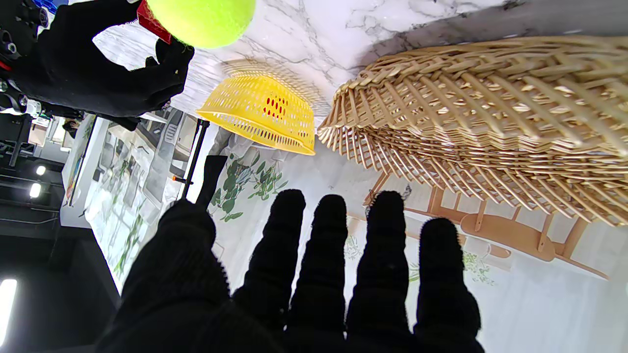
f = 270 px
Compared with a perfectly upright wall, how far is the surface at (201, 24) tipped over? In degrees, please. roughly 64°
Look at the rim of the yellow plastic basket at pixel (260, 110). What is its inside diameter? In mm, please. roughly 163 mm
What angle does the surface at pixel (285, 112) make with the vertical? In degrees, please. roughly 18°
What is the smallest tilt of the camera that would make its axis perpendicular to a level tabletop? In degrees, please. roughly 84°
